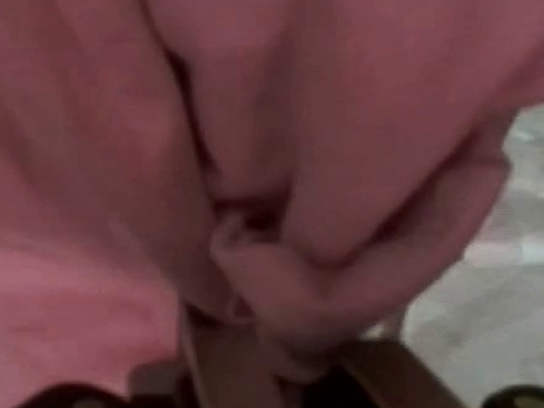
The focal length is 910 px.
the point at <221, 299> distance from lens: 13 centimetres.
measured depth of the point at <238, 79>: 12 centimetres.
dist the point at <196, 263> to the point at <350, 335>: 2 centimetres.
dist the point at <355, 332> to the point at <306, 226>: 2 centimetres.
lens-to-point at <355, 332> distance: 13 centimetres.
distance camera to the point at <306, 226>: 12 centimetres.
